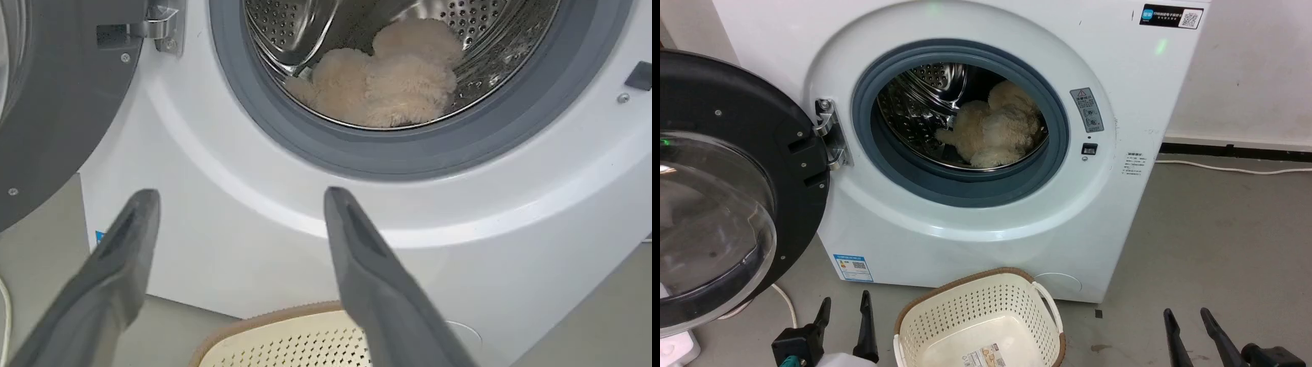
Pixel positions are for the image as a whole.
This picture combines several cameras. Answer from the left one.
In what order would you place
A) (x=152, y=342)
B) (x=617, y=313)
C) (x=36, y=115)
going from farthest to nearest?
(x=617, y=313) > (x=152, y=342) > (x=36, y=115)

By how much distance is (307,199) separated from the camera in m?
0.474

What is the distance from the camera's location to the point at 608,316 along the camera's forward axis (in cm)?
85.9

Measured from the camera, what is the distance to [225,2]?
1.136 ft

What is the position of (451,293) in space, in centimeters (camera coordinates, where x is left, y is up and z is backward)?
(-14.5, -13.2, -52.4)

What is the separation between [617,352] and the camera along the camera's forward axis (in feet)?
2.611

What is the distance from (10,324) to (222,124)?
0.429m

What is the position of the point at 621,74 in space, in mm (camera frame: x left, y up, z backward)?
(-243, 91, -378)

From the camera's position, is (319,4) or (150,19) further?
(319,4)

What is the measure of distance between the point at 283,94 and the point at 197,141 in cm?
11.5

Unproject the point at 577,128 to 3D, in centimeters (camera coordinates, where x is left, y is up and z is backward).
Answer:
(-22.4, 5.0, -41.0)

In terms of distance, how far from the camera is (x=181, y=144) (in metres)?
0.417

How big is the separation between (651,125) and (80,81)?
486 mm

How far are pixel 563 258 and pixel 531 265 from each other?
0.032 metres

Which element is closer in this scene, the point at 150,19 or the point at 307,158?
the point at 150,19

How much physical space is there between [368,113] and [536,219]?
0.692 feet

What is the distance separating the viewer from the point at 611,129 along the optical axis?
0.408 meters

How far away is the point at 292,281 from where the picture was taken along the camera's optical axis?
0.534m

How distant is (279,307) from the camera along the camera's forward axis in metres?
0.567

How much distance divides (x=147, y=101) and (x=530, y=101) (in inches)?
14.26

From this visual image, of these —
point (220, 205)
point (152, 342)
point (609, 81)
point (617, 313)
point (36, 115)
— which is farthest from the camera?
point (617, 313)

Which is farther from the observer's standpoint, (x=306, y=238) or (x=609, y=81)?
(x=306, y=238)

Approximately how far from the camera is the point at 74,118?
12.25 inches
